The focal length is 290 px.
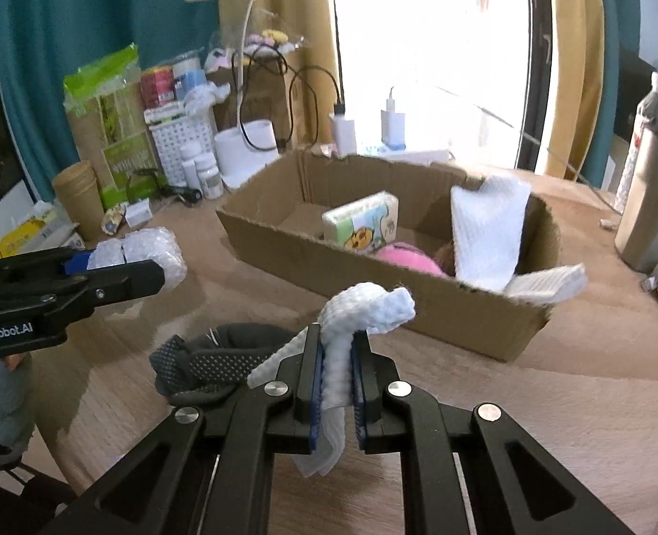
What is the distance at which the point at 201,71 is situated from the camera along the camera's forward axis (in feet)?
1.119

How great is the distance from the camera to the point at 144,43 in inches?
15.53

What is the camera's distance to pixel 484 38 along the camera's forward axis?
0.802 m

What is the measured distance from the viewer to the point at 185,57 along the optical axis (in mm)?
450

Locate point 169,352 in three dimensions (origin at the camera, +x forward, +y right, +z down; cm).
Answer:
(17.7, -11.1, 6.0)

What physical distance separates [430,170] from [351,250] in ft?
0.421

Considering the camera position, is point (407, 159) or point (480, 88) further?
point (480, 88)

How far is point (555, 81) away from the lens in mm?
535

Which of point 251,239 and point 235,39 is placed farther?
point 235,39

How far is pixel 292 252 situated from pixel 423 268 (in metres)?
0.091

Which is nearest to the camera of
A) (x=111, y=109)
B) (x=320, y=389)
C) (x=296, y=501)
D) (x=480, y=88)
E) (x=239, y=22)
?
(x=320, y=389)

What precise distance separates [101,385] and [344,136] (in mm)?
388

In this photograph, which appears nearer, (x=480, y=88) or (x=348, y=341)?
(x=348, y=341)

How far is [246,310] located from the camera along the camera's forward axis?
0.237m

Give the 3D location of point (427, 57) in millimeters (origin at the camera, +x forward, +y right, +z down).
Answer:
(975, 423, -905)

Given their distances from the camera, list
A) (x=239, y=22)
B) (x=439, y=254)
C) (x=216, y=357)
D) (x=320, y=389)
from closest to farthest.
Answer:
(x=320, y=389)
(x=216, y=357)
(x=439, y=254)
(x=239, y=22)

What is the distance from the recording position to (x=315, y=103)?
52.0 cm

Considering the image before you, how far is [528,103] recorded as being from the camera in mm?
815

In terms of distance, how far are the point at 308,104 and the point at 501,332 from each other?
53.7cm

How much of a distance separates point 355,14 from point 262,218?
125.1 centimetres

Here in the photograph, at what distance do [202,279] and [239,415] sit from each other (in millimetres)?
227

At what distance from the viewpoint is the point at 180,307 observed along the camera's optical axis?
245mm

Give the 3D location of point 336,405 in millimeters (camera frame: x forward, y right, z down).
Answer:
(95, 3, 48)
